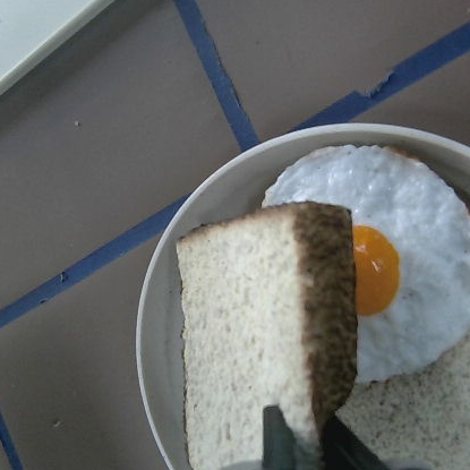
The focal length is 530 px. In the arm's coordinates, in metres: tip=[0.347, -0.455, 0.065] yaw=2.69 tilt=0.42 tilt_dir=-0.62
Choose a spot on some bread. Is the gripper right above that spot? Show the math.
Bread: at (254, 364)
Going straight down, the gripper lands at: (352, 386)
Gap right in the image ≈ -0.013 m
Gap up in the image ≈ 0.024 m
Image right, in the arm's axes = (cos(yaw), sin(yaw)) = (cos(2.69), sin(2.69)) = (-0.900, 0.436)
Image up, in the arm's axes = (-sin(yaw), cos(yaw)) = (-0.436, -0.900)
Move = gap right * image right + gap up * image up = -0.013 * (-0.900, 0.436) + 0.024 * (-0.436, -0.900) = (0.001, -0.027) m
New position = tip + move = (0.347, -0.455) + (0.001, -0.027) = (0.348, -0.482) m
Length of the move = sqrt(0.001^2 + (-0.027)^2) = 0.027 m
Lined up (within 0.02 m)? 0.027 >= 0.02, so no
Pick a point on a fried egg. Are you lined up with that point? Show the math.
Fried egg: at (401, 249)
Going straight down, the gripper lands at: (352, 386)
Gap right in the image ≈ 0.021 m
Gap up in the image ≈ 0.055 m
Image right, in the arm's axes = (cos(yaw), sin(yaw)) = (cos(2.69), sin(2.69)) = (-0.900, 0.436)
Image up, in the arm's axes = (-sin(yaw), cos(yaw)) = (-0.436, -0.900)
Move = gap right * image right + gap up * image up = 0.021 * (-0.900, 0.436) + 0.055 * (-0.436, -0.900) = (-0.043, -0.040) m
New position = tip + move = (0.347, -0.455) + (-0.043, -0.040) = (0.304, -0.495) m
Length of the move = sqrt((-0.043)^2 + (-0.040)^2) = 0.059 m
Lined up (within 0.02 m)? 0.059 >= 0.02, so no
